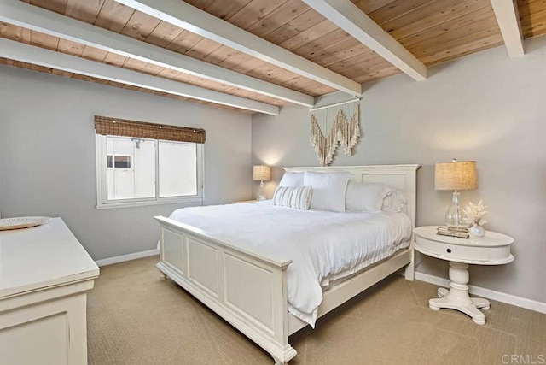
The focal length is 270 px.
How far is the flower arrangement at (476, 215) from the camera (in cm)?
243.8
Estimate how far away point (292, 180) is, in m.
3.803
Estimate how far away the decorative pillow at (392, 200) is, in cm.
307.0
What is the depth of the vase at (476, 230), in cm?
235.9
